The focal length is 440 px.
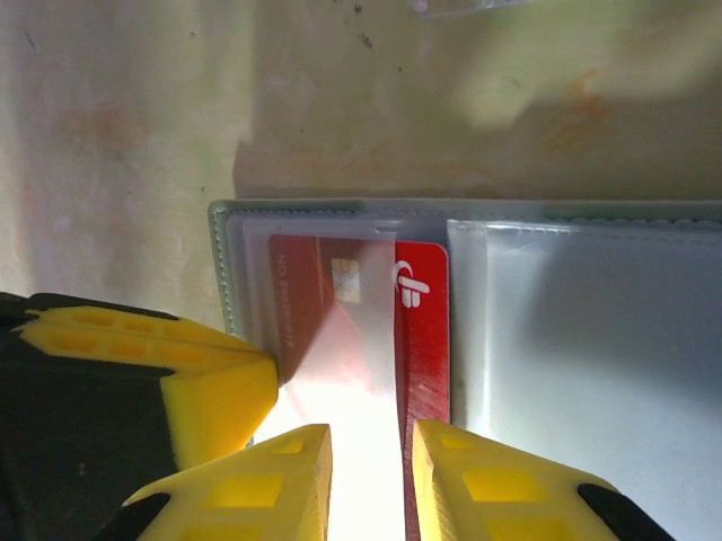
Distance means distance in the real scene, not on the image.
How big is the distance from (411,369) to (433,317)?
1.6 cm

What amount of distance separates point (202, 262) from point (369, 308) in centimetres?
8.2

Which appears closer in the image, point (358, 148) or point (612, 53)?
point (612, 53)

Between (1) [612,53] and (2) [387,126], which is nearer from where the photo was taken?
(1) [612,53]

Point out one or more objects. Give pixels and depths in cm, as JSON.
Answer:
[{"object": "red card", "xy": [420, 327], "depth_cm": 10.1}]

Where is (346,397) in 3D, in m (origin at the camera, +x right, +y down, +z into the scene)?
(-0.005, 0.035, 0.121)

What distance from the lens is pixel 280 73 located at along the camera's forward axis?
118 millimetres

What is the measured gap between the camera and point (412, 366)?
0.343 feet

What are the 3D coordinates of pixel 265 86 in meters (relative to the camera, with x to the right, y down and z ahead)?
(-0.028, -0.052, 0.122)

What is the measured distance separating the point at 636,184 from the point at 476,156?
1.19 inches

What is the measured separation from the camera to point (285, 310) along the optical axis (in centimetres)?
12.7

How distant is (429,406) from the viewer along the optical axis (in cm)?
10.4

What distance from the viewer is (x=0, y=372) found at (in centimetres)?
8.4

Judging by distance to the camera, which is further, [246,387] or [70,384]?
[246,387]

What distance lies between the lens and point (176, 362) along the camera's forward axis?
109 mm

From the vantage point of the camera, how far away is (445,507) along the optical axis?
60 millimetres

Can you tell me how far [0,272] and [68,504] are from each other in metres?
0.308

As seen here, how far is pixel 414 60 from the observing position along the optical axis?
0.095 metres
